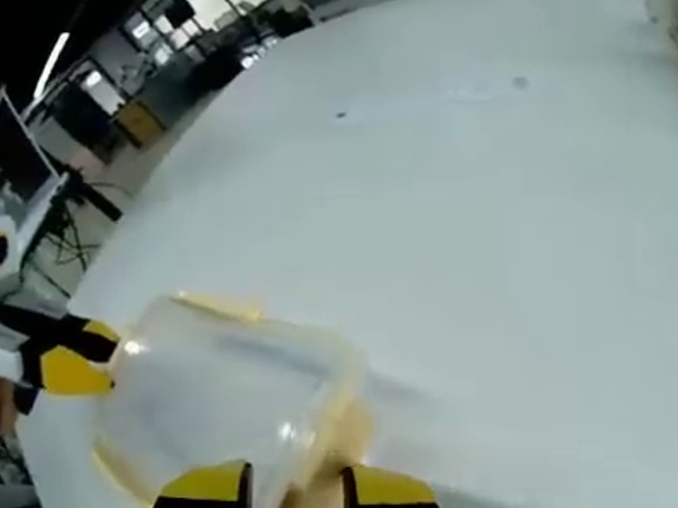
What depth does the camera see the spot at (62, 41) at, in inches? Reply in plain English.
The spot at (62, 41) is at a depth of 148.2 in.
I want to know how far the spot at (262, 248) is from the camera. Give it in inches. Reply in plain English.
From the viewpoint of this photo, the spot at (262, 248) is 12.6 in away.
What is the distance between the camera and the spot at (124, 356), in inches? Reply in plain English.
From the viewpoint of this photo, the spot at (124, 356) is 7.5 in away.
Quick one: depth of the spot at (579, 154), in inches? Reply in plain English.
The range from the camera to the spot at (579, 154) is 8.8 in.
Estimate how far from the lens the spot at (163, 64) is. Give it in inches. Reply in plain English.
From the lens, the spot at (163, 64) is about 167.6 in away.
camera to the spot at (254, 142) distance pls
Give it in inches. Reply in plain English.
Relative to the camera, the spot at (254, 142) sits at a depth of 19.4 in.
